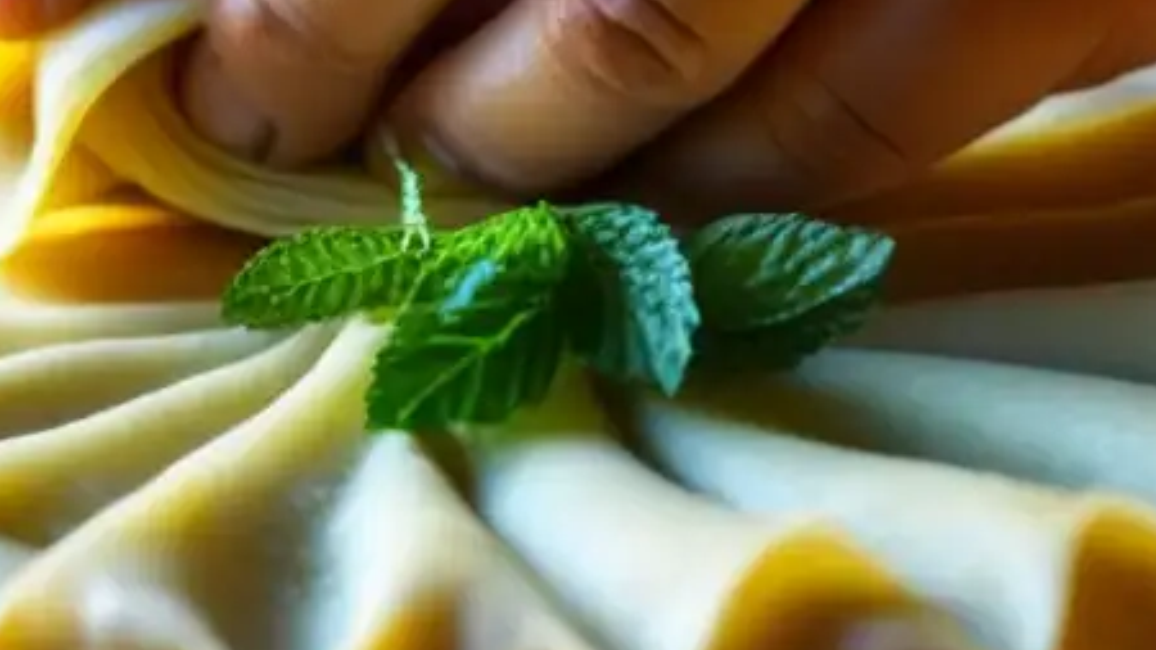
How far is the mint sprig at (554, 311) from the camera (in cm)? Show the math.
Edge pixels: (241, 265), (842, 333)
True size ≈ 6.4 cm
Apparent size = √((842 - 241)² + (333 - 265)²) = 605 px
Focal length ≈ 4930 px
Depth = focal length × true size / apparent size = 4930 × 6.4 / 605 = 52.2 cm
